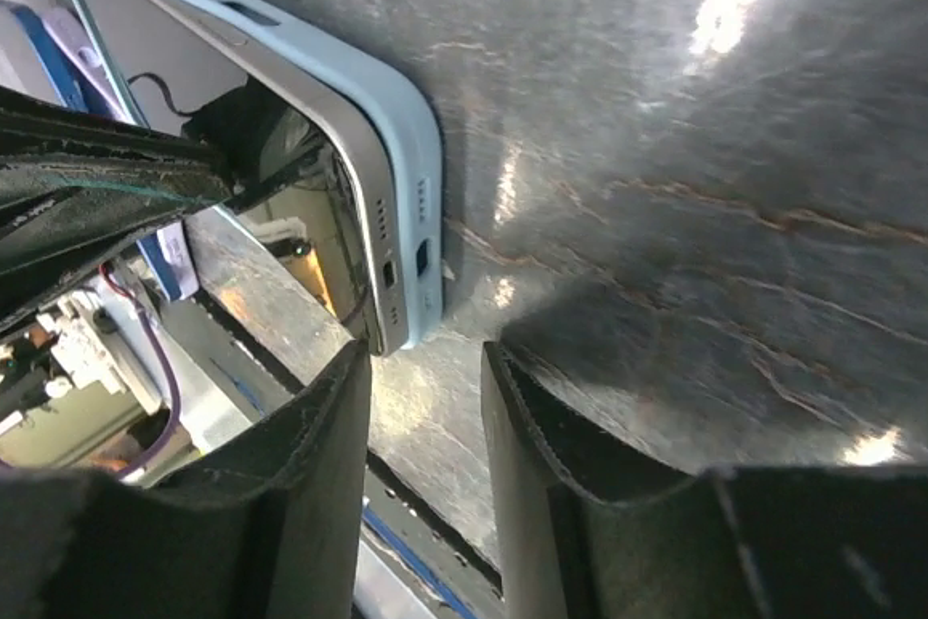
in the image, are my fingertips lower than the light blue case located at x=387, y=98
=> Yes.
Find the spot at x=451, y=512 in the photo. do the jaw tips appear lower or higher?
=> Higher.
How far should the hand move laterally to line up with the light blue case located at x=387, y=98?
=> 0.007 meters to the left.
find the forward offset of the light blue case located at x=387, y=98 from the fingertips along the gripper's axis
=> 0.014 meters.
